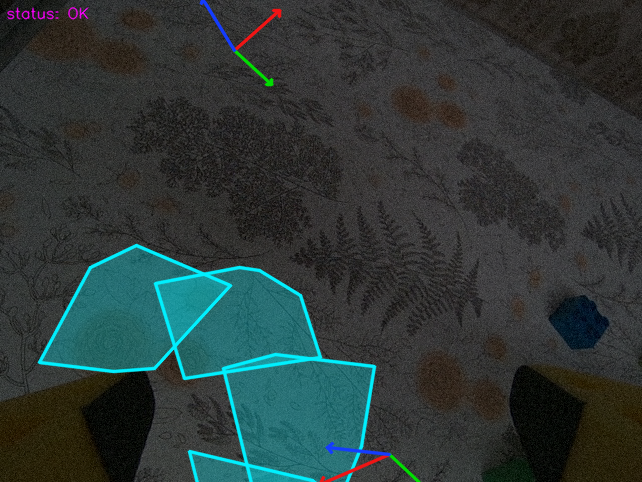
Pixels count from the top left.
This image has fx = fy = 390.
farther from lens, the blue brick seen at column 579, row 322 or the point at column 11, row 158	The blue brick seen at column 579, row 322
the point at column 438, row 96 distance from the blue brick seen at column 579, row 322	234mm
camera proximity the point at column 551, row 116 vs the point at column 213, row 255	The point at column 213, row 255
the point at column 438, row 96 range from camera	372mm
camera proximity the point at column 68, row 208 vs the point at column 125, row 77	The point at column 68, row 208
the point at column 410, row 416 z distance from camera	264mm
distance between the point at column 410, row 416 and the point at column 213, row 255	171mm
